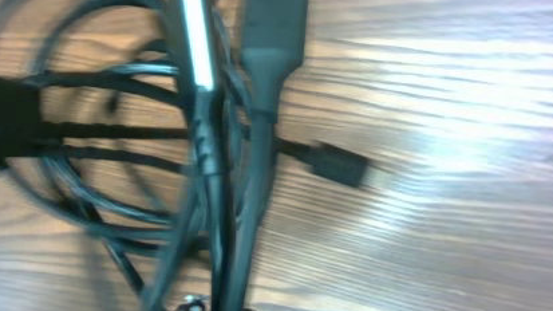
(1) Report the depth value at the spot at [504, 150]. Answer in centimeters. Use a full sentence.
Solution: The camera is separated from the spot at [504, 150] by 25 centimetres.
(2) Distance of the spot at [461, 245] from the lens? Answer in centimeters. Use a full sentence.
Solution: By my estimate, the spot at [461, 245] is 26 centimetres from the camera.
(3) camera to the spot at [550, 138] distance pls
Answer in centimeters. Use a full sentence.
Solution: The spot at [550, 138] appears at a camera distance of 25 centimetres.
